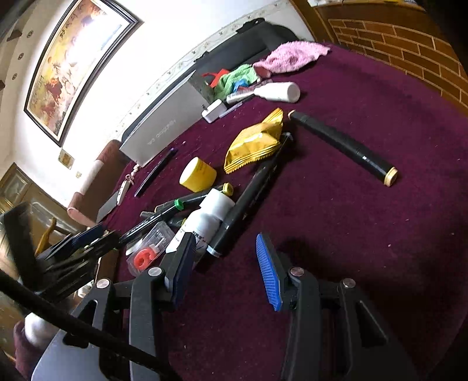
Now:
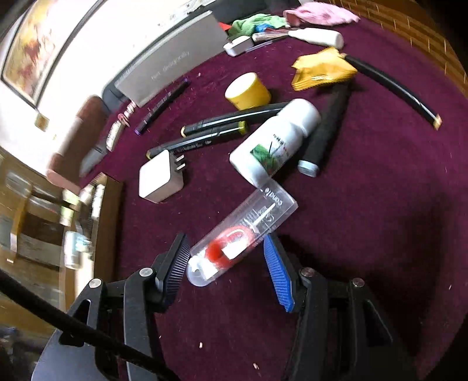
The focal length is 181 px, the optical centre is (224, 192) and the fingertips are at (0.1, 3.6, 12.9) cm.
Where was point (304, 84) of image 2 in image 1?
[233, 166]
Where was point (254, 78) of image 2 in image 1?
[196, 163]
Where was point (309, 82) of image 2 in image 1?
[237, 164]
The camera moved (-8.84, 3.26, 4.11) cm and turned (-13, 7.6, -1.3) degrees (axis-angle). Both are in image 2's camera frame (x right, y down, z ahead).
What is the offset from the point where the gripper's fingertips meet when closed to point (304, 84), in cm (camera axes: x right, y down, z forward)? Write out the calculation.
In image 1: (233, 166)
Lens distortion: too large to triangulate
Depth ≈ 13.8 cm
Right of the camera ≈ 7.6 cm
Down from the camera ≈ -10.4 cm
Offset = (right, down, depth) - fingertips = (7.6, -10.4, 13.8) - (0.1, 3.6, 12.9) = (7.5, -14.0, 0.9) cm
Between the fingers? no
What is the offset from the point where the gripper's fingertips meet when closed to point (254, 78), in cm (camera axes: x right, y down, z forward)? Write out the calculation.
In image 1: (196, 163)
Lens distortion: large, but it has little effect on this depth
With the camera's turn undone = (196, 163) rotated by (13, -7.6, 1.3) degrees = (169, 116)
Shift in x = 169 - 254 = -85 px
Pixels from centre = 169 - 224 = -55 px
Depth = (focal length · move right - pixels from centre · move ahead) / shift = (181 · (-8.84) - (-55) · 4.11) / (-85) = (-1600.04 - (-226.05)) / (-85) = -1373.99 / (-85) = 16.2 cm
Right of the camera ≈ 3.1 cm
Down from the camera ≈ -12.2 cm
Offset = (right, down, depth) - fingertips = (3.1, -12.2, 16.2) - (0.1, 3.6, 12.9) = (3.0, -15.8, 3.3) cm
Between the fingers? no
